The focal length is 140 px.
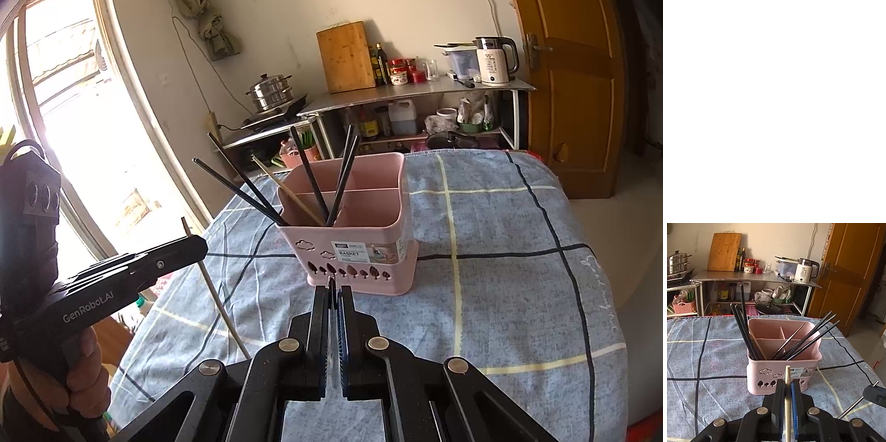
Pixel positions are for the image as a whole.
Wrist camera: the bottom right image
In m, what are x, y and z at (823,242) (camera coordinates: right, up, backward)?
(0.561, 1.170, -1.446)

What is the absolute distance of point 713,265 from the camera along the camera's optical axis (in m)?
1.283

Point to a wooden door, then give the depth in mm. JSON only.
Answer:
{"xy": [850, 263], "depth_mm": 1294}

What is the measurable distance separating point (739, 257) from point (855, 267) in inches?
51.50

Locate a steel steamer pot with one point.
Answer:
(675, 265)

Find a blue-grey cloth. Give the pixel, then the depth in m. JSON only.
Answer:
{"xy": [683, 370], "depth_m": 0.305}

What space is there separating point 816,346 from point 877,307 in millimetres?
3754

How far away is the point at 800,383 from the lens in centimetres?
31.3

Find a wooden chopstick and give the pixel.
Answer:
(787, 415)

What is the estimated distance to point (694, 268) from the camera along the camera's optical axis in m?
1.268

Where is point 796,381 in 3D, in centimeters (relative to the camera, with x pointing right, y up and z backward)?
(1.6, -4.1, -11.1)

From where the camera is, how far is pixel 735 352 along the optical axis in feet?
1.307

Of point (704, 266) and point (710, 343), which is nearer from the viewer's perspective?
point (710, 343)

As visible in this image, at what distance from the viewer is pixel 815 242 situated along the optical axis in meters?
1.432

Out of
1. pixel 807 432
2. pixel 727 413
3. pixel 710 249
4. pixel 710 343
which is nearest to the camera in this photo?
pixel 807 432

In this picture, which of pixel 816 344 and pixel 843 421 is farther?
pixel 816 344

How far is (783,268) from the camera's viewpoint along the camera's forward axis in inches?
53.51

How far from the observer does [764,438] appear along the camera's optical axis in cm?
6.2

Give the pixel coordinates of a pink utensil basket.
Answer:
(783, 370)

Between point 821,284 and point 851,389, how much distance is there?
51.17 inches

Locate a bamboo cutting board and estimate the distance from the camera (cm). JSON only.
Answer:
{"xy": [724, 252], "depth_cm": 124.0}

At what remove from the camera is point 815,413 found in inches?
2.80

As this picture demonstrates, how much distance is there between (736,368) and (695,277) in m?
1.084
